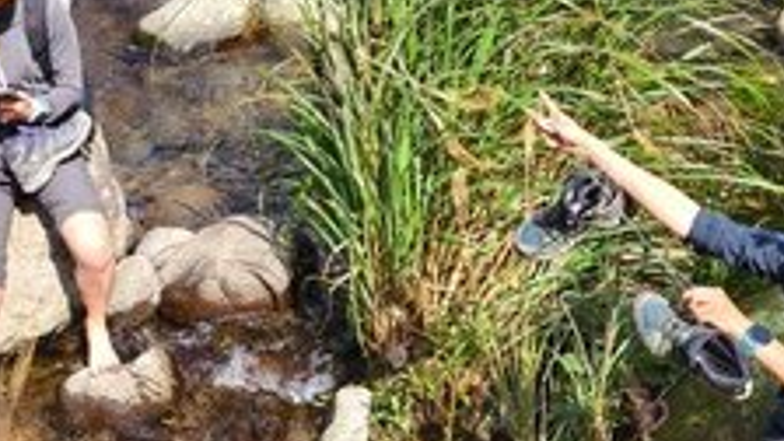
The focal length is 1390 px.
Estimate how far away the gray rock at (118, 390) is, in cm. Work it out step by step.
Edges: (65, 410), (175, 374)
True size ≈ 37.0 cm
Apparent size = √((175 - 65)² + (410 - 374)²) = 116 px
Distance = focal length × true size / apparent size = 1390 × 37.0 / 116 = 443.4 cm
